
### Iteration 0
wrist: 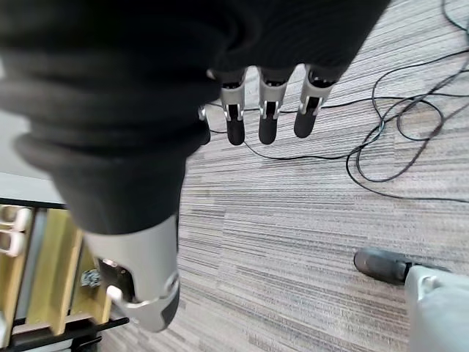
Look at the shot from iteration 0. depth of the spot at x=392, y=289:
527 millimeters
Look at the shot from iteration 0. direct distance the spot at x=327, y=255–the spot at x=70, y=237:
1057 millimeters

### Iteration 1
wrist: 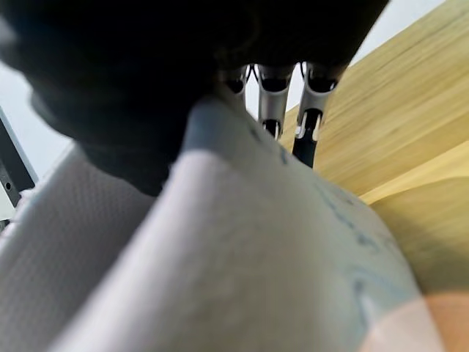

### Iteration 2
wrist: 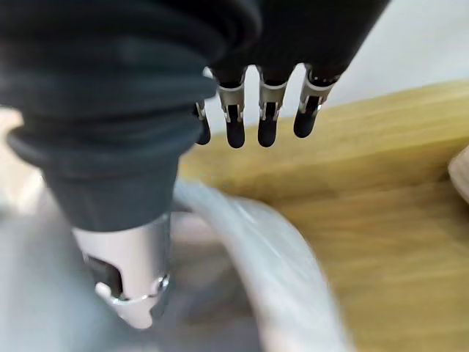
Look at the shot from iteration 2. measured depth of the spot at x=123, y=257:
62 millimeters
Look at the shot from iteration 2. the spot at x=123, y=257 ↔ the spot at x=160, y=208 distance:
17 millimeters
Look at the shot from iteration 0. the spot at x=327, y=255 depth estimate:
627 millimeters
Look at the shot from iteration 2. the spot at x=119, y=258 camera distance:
62 millimeters
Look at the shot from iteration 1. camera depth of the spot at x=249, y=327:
45 millimeters
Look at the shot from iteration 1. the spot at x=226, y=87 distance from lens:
62 millimeters
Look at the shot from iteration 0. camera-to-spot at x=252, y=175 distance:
832 millimeters
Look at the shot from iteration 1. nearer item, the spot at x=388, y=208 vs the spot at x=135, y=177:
The spot at x=135, y=177
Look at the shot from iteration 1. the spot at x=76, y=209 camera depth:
63 millimeters
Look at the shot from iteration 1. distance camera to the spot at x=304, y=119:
120 millimeters
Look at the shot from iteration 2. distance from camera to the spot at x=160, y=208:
60 millimeters
